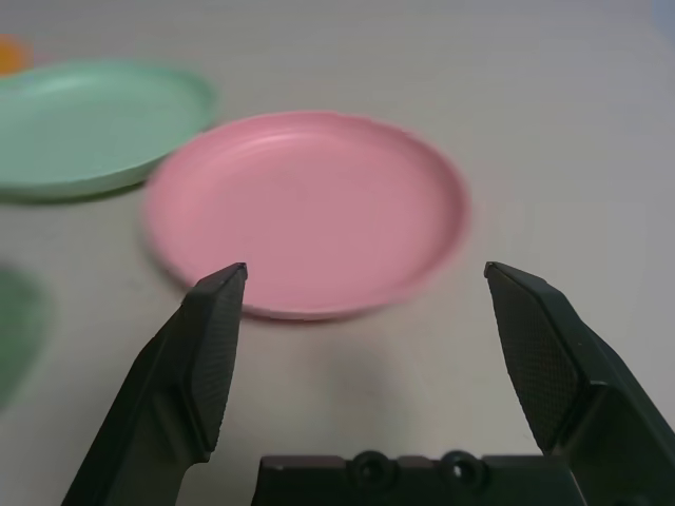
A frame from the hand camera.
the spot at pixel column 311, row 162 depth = 31.6 centimeters
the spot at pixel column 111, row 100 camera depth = 36.1 centimeters
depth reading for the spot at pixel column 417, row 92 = 40.9 centimeters
